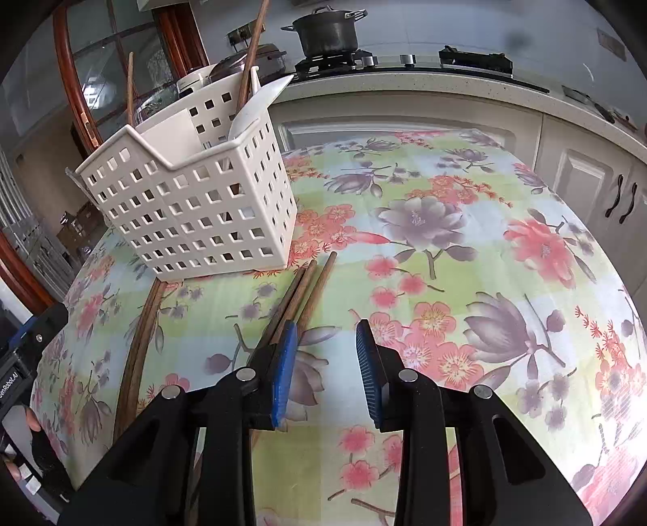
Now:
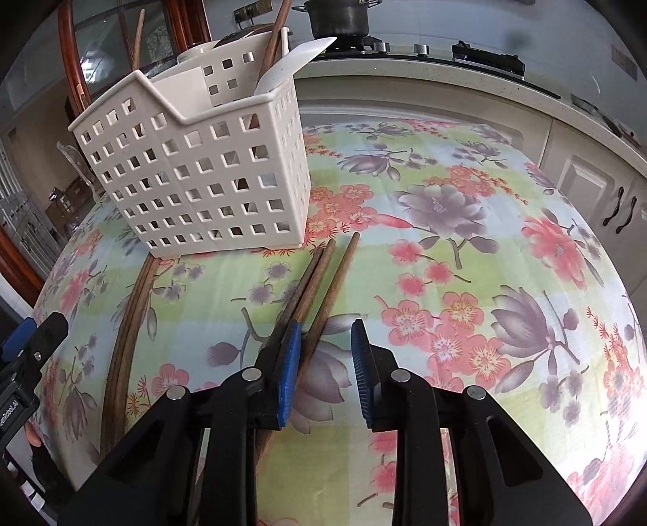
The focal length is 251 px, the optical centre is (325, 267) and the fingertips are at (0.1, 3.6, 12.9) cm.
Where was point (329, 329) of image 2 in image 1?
[306, 340]
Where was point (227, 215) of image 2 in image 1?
[218, 243]
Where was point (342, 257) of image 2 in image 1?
[319, 275]
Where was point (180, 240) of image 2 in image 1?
[181, 265]
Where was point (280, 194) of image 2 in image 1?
[259, 223]
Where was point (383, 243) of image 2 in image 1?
[360, 259]
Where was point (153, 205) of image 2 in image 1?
[155, 236]
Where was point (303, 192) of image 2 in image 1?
[286, 218]
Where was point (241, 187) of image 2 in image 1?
[226, 219]
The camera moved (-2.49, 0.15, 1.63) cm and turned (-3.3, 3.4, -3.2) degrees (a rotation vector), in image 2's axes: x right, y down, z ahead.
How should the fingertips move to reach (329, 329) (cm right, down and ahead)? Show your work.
Match in image 1: (306, 340)
Lens distortion: small
Corrected for the turn = (306, 340) rotated by (3.3, -3.4, 3.2) degrees = (288, 323)
Disparity in x = 288 - 329 = -41 px
Pixels from centre = 288 - 325 = -37 px
Depth = (focal length × move right - pixels from centre × move ahead) / disparity = (251 × (-2.49) - (-37) × 1.63) / (-41) = (-624.99 - (-60.31)) / (-41) = -564.68 / (-41) = 13.8 cm
Right of the camera = (x - centre x) × depth / focal length = (329 - 325) × 13.8 / 251 = 0.2 cm
Down from the camera = (y - centre y) × depth / focal length = (329 - 267) × 13.8 / 251 = 3.4 cm
Offset = (right, down, depth) - fingertips = (0.2, 3.4, 13.8) - (0.1, 3.6, 12.9) = (0.1, -0.2, 0.9) cm
Is that point where the fingertips would close? maybe
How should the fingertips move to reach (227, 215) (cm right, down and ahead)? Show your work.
Match in image 1: (218, 243)
Lens distortion: small
Corrected for the turn = (218, 243) rotated by (3.3, -3.4, 3.2) degrees = (201, 221)
Disparity in x = 201 - 227 = -26 px
Pixels from centre = 201 - 325 = -124 px
Depth = (focal length × move right - pixels from centre × move ahead) / disparity = (251 × (-2.49) - (-124) × 1.63) / (-26) = (-624.99 - (-202.12)) / (-26) = -422.87 / (-26) = 16.3 cm
Right of the camera ≈ -6.8 cm
Down from the camera ≈ -3.6 cm
Offset = (right, down, depth) - fingertips = (-6.8, -3.6, 16.3) - (0.1, 3.6, 12.9) = (-6.9, -7.2, 3.4) cm
Is that point where the fingertips would close? no
